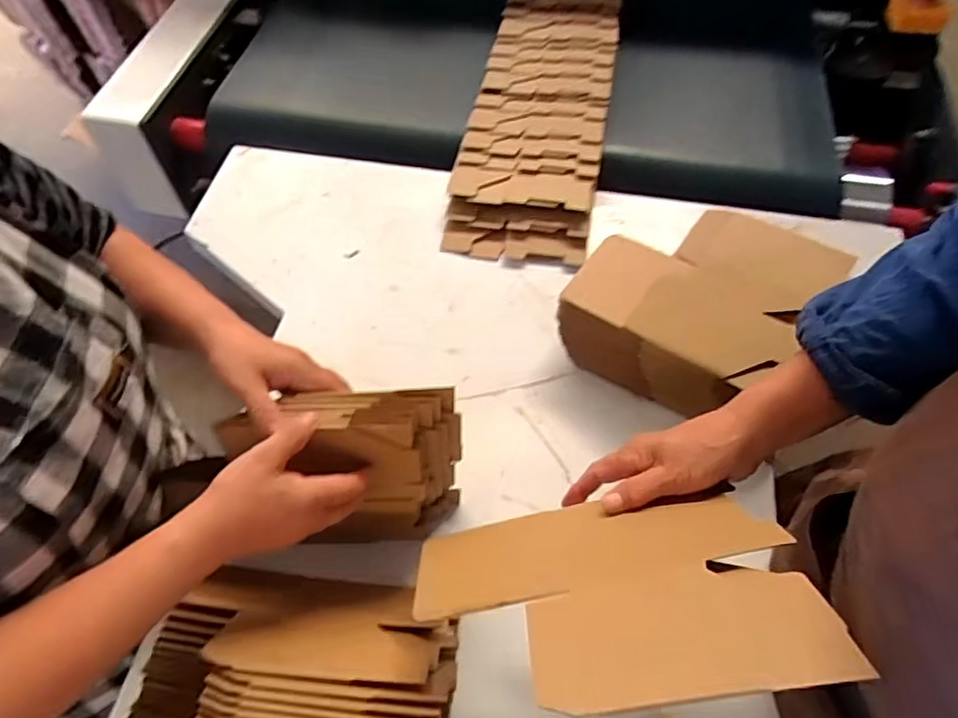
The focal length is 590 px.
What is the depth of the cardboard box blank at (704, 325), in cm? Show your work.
Opposite edges: (586, 259), (793, 355)
Actual size ≈ 26.8 cm
Apparent size = √((793 - 586)² + (355 - 259)²) = 228 px
Distance = focal length · actual size / apparent size = 590 · 26.8 / 228 = 69.4 cm
